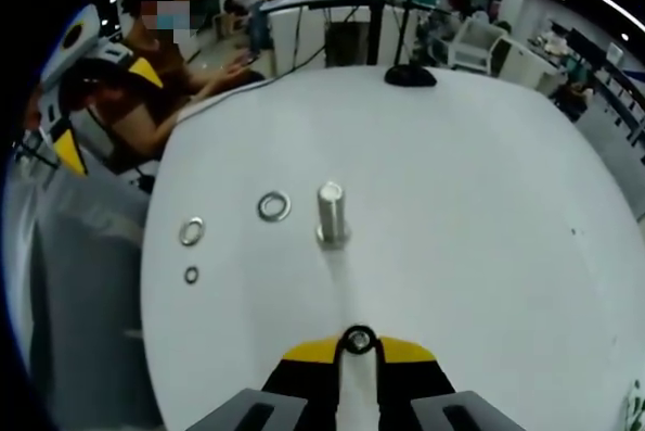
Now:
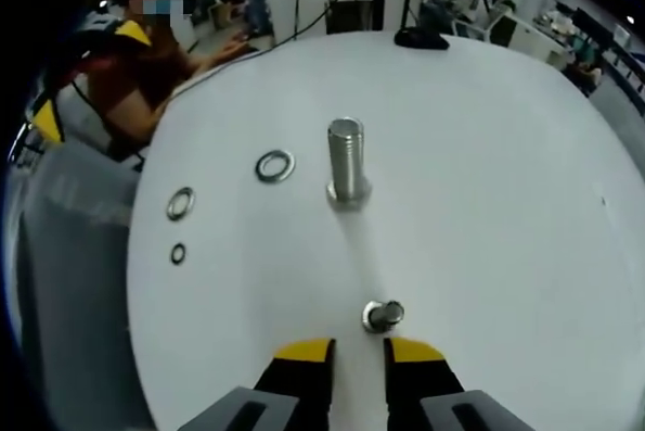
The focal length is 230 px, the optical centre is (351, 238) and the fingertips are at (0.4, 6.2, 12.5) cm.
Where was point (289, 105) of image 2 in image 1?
[287, 147]
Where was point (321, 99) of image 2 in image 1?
[315, 141]
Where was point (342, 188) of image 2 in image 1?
[328, 232]
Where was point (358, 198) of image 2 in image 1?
[341, 239]
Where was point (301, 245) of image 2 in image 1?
[295, 277]
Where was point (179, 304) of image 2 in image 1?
[192, 318]
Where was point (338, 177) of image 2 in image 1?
[325, 225]
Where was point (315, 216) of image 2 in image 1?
[306, 254]
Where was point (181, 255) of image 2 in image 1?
[194, 276]
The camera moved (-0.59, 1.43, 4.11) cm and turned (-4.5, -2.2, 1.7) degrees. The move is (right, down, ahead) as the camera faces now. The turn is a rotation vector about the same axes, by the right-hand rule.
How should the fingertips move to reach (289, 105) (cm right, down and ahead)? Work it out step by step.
In image 1: (287, 147)
Lens distortion: too large to triangulate
Depth ~ 21.9 cm
Right of the camera ~ -6.8 cm
Down from the camera ~ -14.7 cm
Offset = (right, down, depth) - fingertips = (-6.8, -14.7, 21.9) - (0.4, 6.2, 12.5) = (-7.2, -20.9, 9.4) cm
Between the fingers? no
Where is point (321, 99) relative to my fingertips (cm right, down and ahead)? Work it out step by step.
In image 1: (315, 141)
Lens distortion: too large to triangulate
Depth ~ 22.2 cm
Right of the camera ~ -3.3 cm
Down from the camera ~ -15.5 cm
Offset = (right, down, depth) - fingertips = (-3.3, -15.5, 22.2) - (0.4, 6.2, 12.5) = (-3.7, -21.7, 9.7) cm
Between the fingers? no
